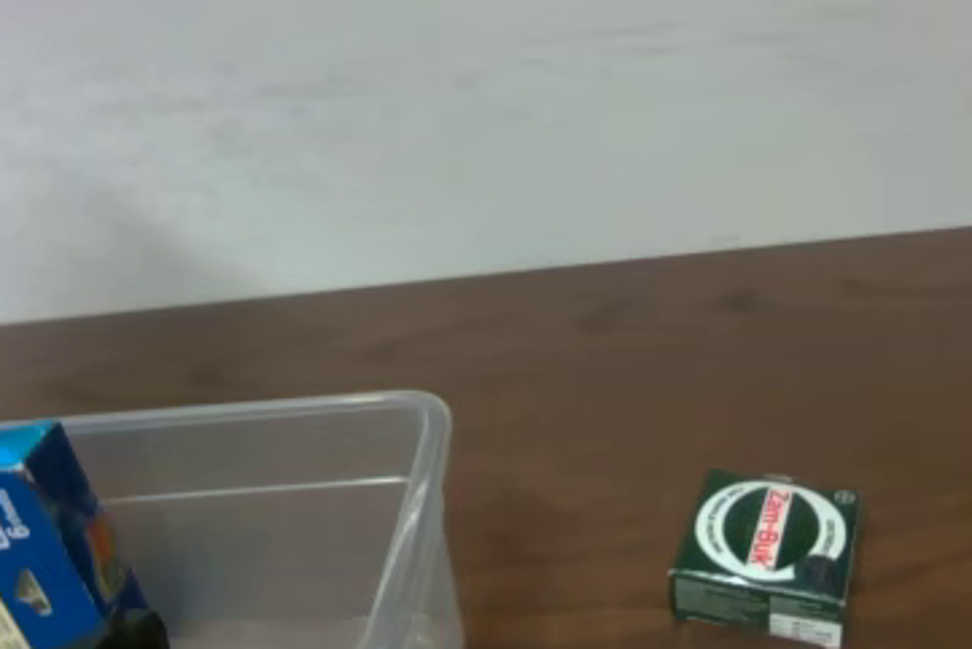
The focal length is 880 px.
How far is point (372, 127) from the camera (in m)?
0.558
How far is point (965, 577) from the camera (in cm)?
32.8
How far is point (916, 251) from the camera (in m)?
0.581
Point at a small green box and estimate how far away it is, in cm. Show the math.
Location: (768, 545)
Opposite edges: (686, 538), (852, 572)
Span in pixels = √((852 - 686)² + (572 - 538)²) = 169 px
Actual span ≈ 6.0 cm
Distance from the camera = focal length × actual span / span in pixels = 880 × 6.0 / 169 = 31.2 cm
